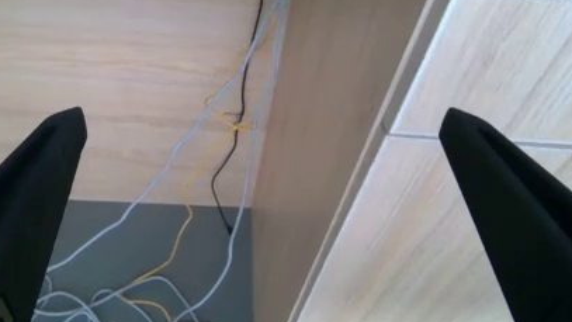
Tell me the distance from the viewpoint to the spot at pixel (234,186). [centimetres] Number only. 120.4
Please tell me whether the spot at pixel (388,104) or the spot at pixel (416,250) is farther from the camera. spot at pixel (416,250)
In this image, which is closer: the spot at pixel (97,196) or the spot at pixel (328,303)? spot at pixel (328,303)
